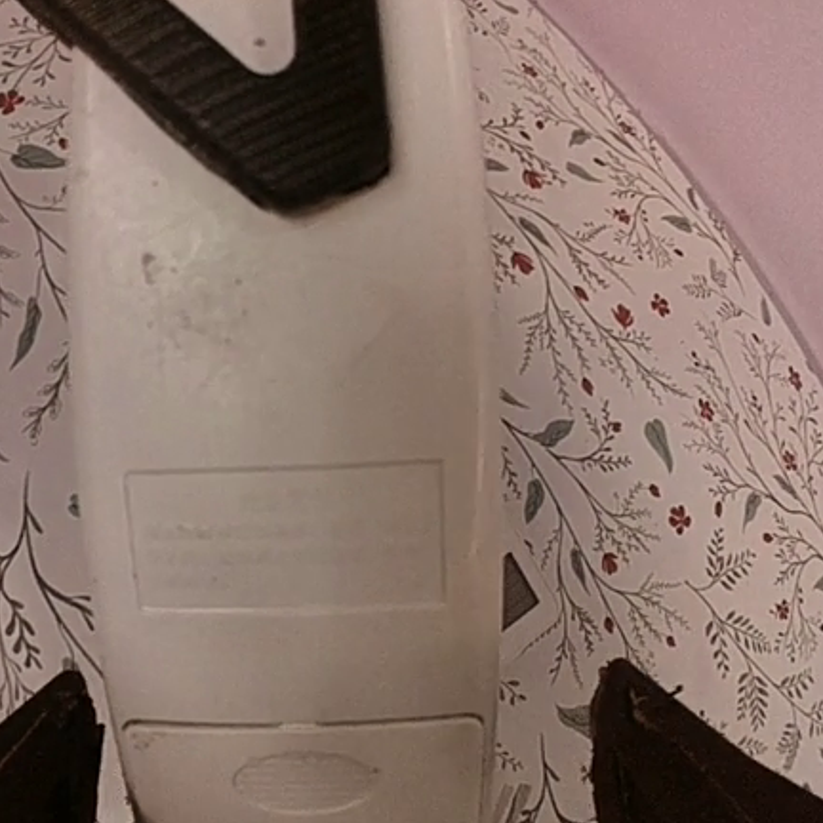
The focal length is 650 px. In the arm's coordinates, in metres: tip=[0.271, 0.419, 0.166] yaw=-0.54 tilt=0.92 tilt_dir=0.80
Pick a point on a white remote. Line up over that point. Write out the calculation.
White remote: pixel (286, 395)
Where the gripper would land: (343, 706)
Offset right in the image ~ -0.017 m
Offset up in the image ~ 0.036 m
Image right, in the arm's axes = (cos(yaw), sin(yaw)) = (cos(-0.54), sin(-0.54)) = (0.858, -0.514)
Image up, in the arm's axes = (-sin(yaw), cos(yaw)) = (0.514, 0.858)
Move = offset right * image right + offset up * image up = -0.017 * (0.858, -0.514) + 0.036 * (0.514, 0.858) = (0.004, 0.040) m
Target = tip + move = (0.271, 0.419) + (0.004, 0.040) = (0.275, 0.459) m
Distance to move = sqrt(0.004**2 + 0.040**2) = 0.040 m
Lined up before the move (within 0.02 m)? 0.040 >= 0.02, so no
